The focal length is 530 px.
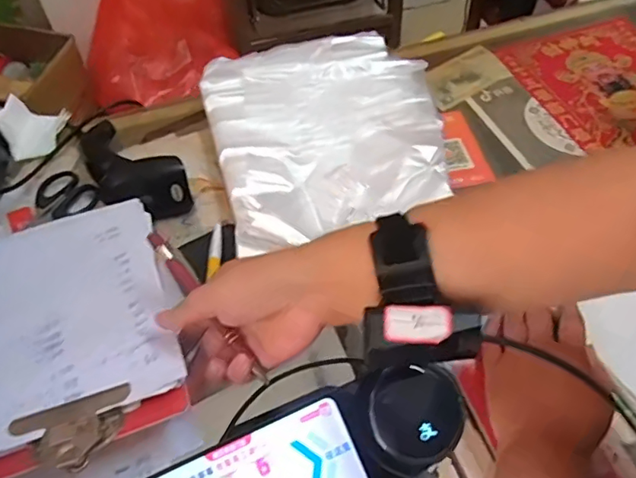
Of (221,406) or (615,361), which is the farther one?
(615,361)

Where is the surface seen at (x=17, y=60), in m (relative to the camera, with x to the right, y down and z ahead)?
(-0.965, -0.572, 1.714)

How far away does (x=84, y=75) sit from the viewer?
5.536 feet

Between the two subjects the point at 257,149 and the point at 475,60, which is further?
the point at 475,60

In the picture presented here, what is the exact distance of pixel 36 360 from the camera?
0.404 metres

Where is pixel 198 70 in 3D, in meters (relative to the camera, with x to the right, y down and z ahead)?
(-0.419, -0.589, 1.866)

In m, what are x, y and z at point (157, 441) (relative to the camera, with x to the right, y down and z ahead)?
(-0.128, 0.162, 0.426)

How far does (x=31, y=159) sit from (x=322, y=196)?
0.350 meters

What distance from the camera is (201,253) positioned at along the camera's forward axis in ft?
1.819

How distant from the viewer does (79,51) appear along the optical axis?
66.85 inches

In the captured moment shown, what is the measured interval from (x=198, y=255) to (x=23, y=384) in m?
0.208

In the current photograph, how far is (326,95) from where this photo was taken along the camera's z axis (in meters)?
0.626

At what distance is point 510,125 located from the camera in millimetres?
667

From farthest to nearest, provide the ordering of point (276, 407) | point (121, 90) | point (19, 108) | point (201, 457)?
point (121, 90), point (19, 108), point (276, 407), point (201, 457)

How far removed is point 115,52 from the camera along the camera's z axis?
166.4cm

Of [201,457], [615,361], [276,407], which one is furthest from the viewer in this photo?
[615,361]

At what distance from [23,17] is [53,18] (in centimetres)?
20.6

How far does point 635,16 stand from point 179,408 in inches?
33.90

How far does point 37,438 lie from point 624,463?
0.448 meters

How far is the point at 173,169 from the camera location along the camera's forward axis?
538 mm

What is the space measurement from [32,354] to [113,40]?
148.2 cm

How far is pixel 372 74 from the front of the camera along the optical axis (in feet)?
2.100

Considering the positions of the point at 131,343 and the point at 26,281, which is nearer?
the point at 131,343
